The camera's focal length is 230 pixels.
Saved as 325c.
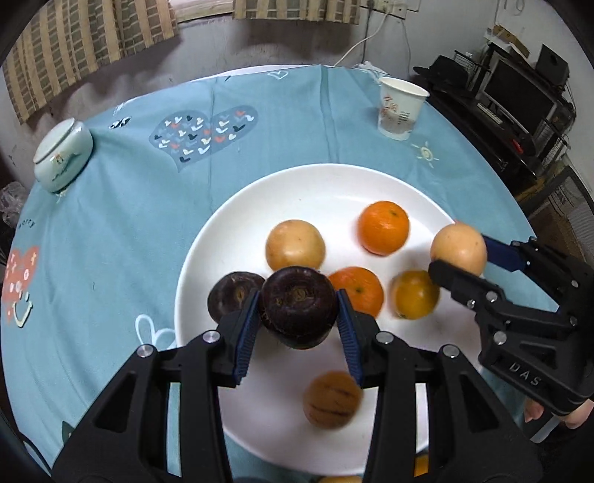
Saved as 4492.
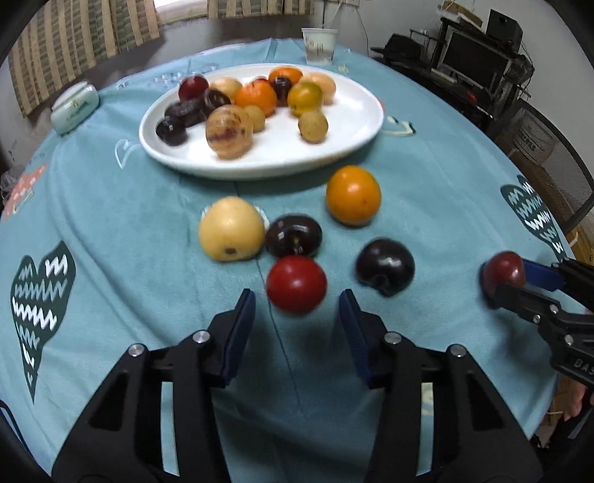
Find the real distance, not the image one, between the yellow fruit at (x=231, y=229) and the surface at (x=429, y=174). ~18.7 cm.
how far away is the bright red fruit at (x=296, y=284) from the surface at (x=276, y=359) ~4.3 cm.
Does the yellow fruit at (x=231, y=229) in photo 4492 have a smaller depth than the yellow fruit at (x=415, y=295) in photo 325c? Yes.
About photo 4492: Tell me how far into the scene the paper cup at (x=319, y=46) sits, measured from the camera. ~32.5 cm.
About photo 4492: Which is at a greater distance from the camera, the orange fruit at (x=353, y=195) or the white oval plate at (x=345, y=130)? The white oval plate.
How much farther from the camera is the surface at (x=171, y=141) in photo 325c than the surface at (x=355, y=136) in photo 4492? 7.3 cm.
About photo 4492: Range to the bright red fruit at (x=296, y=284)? ~10.3 cm.
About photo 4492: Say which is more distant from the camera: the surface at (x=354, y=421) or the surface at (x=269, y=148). The surface at (x=269, y=148).
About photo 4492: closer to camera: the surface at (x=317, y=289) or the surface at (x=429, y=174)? The surface at (x=317, y=289).
